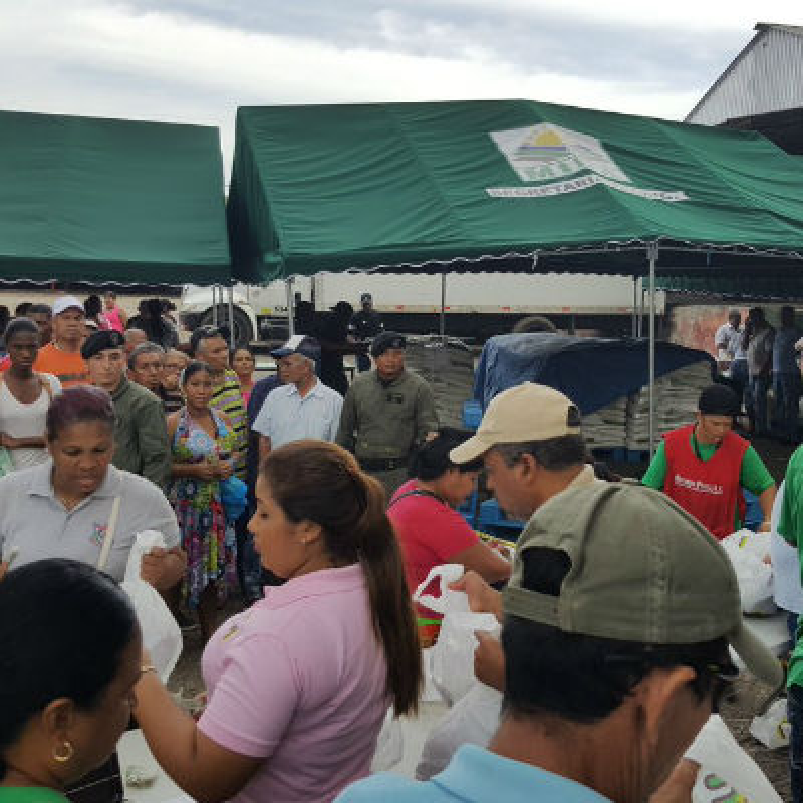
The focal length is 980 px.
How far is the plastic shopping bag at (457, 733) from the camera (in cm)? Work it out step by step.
Opposite edges: (498, 691), (421, 780)
True size: about 27.1 cm
Apparent size = sqrt((498 - 421)^2 + (780 - 691)^2) = 118 px
Depth = focal length * true size / apparent size = 980 * 27.1 / 118 = 225.1 cm
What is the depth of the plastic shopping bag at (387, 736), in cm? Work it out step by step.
Opposite edges: (392, 709), (377, 771)
True size: about 16.6 cm
Apparent size = sqrt((392 - 377)^2 + (771 - 709)^2) = 64 px
Depth = focal length * true size / apparent size = 980 * 16.6 / 64 = 254.2 cm
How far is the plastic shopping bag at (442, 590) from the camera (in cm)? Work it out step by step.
Opposite edges: (412, 594), (467, 594)
True size: about 16.1 cm
Apparent size = 467 - 412 = 55 px
Depth = focal length * true size / apparent size = 980 * 16.1 / 55 = 286.9 cm
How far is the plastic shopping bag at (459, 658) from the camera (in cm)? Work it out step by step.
Opposite edges: (481, 613), (443, 701)
True size: about 27.0 cm
Apparent size = sqrt((481 - 443)^2 + (701 - 613)^2) = 96 px
Depth = focal length * true size / apparent size = 980 * 27.0 / 96 = 275.6 cm
